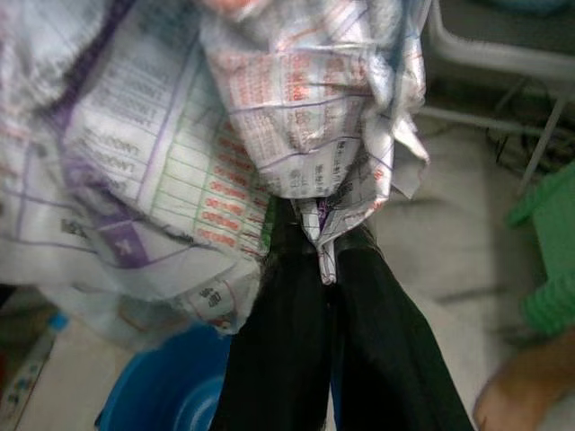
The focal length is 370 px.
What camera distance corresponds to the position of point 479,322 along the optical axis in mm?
808

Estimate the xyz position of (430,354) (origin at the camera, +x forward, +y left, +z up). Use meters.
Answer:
(0.061, -0.024, -0.023)

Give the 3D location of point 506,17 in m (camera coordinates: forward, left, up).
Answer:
(0.809, -0.487, 0.436)

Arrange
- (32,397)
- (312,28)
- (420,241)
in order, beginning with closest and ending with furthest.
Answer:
(312,28) < (32,397) < (420,241)

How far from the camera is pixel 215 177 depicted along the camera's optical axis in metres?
0.071

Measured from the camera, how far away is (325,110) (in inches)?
2.52

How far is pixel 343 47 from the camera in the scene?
0.061 m

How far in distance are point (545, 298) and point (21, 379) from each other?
1071mm

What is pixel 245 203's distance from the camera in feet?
0.240

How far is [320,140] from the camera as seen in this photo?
6.6cm

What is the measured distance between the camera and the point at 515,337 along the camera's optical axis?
799 millimetres

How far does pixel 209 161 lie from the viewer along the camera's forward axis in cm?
7.1

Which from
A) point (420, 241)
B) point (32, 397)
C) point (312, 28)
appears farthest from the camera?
point (420, 241)

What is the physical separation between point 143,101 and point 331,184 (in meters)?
0.038

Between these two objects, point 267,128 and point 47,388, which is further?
point 47,388

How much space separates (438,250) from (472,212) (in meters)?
0.156

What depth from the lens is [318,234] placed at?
7.2cm

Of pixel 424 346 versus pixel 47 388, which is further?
pixel 47 388

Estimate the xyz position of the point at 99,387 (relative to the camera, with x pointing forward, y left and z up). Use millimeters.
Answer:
(718, 365, -339)

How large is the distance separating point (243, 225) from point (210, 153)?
15 mm

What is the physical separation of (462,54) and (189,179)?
2.793 ft

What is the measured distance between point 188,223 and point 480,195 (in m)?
1.051

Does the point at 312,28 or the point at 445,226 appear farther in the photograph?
the point at 445,226
